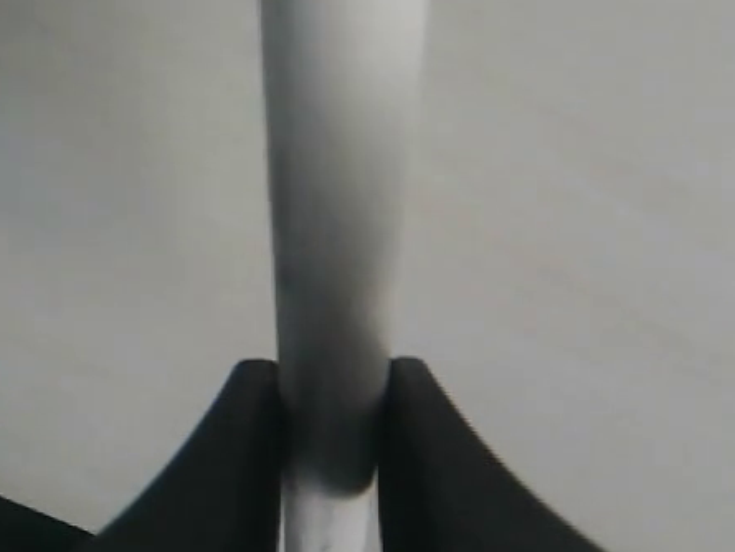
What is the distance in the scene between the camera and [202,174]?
0.19 m

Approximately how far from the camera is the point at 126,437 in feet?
0.81

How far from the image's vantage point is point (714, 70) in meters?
0.16

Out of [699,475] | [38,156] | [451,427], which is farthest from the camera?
[699,475]

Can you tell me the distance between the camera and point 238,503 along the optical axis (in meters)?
0.08

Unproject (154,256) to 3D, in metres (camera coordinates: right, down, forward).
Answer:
(-0.054, -0.005, 0.204)

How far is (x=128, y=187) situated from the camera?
0.633 feet

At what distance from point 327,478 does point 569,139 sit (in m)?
0.09

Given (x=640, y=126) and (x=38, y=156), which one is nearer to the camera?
(x=640, y=126)

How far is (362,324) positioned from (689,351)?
126 mm

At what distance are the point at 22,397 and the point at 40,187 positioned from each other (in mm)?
77

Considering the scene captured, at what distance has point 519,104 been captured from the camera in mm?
169

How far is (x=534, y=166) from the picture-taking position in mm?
176

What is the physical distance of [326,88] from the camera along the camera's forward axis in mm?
74

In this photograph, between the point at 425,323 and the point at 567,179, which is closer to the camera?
the point at 567,179

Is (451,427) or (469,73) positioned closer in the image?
(451,427)

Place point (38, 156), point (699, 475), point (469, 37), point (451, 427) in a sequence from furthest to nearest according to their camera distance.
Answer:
point (699, 475) > point (38, 156) > point (469, 37) > point (451, 427)

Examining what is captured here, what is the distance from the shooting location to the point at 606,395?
8.32 inches

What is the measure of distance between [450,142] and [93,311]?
10.8 centimetres

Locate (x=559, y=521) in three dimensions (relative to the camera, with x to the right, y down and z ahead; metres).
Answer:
(0.018, 0.023, 0.081)

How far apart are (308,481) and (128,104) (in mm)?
104

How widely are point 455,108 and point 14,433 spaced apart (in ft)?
0.57

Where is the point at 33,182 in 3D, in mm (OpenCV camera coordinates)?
(-82, -23, 196)
